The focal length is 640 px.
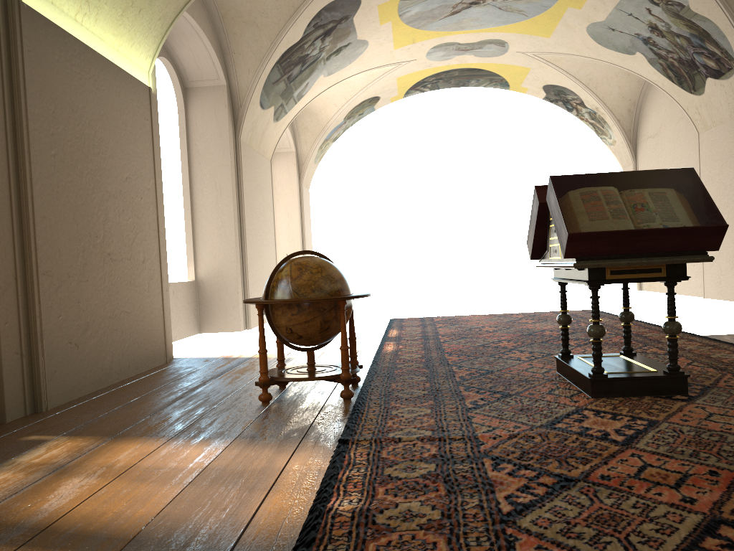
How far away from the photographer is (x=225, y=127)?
44.2 feet

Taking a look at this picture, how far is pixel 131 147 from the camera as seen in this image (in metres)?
8.45

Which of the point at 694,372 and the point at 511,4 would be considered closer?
the point at 694,372

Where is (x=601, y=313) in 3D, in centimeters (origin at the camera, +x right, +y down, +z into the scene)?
(490, 52, 1331)

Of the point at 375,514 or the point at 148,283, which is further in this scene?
the point at 148,283

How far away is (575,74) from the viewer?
766 inches

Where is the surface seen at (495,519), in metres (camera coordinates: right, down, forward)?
(0.61, 1.09, 2.99)

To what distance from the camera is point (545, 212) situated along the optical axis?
6295 millimetres

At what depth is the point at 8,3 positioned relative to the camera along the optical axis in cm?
603

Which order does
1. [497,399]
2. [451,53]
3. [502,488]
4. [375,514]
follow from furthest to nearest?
1. [451,53]
2. [497,399]
3. [502,488]
4. [375,514]

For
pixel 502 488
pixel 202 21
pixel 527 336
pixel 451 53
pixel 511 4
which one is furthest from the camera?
pixel 451 53

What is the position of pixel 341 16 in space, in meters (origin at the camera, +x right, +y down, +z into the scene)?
(-0.56, -5.98, 13.98)

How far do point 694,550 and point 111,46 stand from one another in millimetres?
8192

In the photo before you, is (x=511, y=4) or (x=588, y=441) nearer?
(x=588, y=441)

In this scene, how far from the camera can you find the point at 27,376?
611 cm

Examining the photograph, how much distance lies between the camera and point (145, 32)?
8727 mm

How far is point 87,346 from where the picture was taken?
23.2 ft

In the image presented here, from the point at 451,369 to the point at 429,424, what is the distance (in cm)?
246

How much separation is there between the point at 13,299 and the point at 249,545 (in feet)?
13.9

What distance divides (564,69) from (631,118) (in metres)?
3.00

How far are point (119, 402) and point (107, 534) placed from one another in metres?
3.57

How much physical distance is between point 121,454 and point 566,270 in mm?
4224

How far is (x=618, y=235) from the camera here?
5105 millimetres
